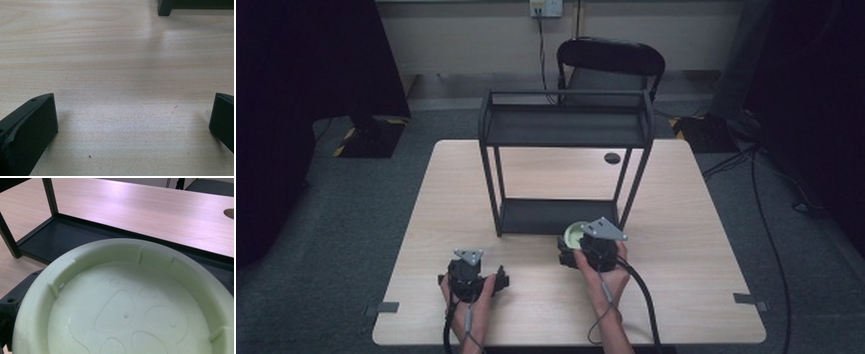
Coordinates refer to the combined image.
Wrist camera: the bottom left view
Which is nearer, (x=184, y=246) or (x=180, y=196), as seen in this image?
(x=184, y=246)

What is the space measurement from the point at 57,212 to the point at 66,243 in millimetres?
77

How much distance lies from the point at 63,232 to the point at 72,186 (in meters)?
0.240

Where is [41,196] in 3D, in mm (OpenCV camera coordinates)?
(-187, -175, 380)

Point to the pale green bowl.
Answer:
[135,302]

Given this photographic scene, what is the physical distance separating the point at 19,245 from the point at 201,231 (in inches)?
11.77

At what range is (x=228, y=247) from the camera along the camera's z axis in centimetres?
26.0

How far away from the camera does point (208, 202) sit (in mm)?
364

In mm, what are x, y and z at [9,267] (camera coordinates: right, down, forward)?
(-156, 2, 218)

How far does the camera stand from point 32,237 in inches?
9.37

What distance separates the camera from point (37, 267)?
21.8 cm

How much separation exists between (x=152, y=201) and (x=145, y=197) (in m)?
0.024

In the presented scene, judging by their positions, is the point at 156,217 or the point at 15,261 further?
the point at 156,217

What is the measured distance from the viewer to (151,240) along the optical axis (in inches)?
9.03

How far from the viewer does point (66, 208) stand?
0.339m

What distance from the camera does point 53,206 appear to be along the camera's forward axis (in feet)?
0.866

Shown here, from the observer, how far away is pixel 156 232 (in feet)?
0.927

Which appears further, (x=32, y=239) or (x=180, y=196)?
(x=180, y=196)
